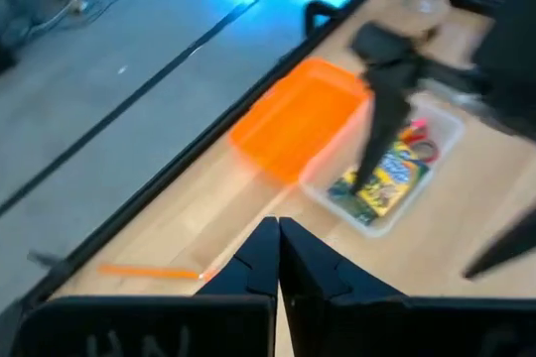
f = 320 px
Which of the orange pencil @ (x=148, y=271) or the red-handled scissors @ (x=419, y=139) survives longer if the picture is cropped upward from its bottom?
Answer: The red-handled scissors
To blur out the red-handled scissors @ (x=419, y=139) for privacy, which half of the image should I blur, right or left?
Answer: Right
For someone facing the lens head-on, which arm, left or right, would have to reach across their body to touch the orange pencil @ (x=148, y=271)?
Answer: Left
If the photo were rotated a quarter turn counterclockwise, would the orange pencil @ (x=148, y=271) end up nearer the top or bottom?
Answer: Bottom
